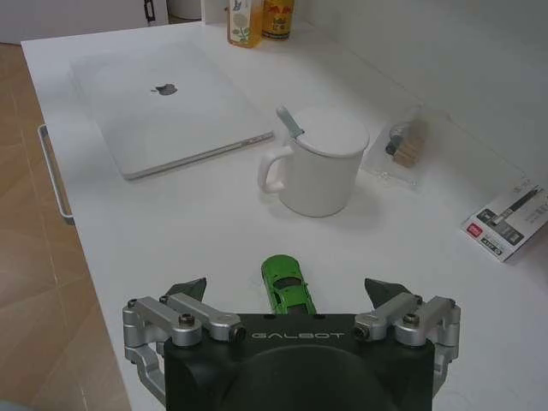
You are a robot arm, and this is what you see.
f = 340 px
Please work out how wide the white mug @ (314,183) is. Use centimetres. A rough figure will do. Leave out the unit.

9

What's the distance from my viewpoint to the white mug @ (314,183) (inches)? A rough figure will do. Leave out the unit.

14

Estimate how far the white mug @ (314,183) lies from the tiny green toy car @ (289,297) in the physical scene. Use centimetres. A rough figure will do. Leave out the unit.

12

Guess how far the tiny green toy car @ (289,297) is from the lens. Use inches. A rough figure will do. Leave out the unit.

12

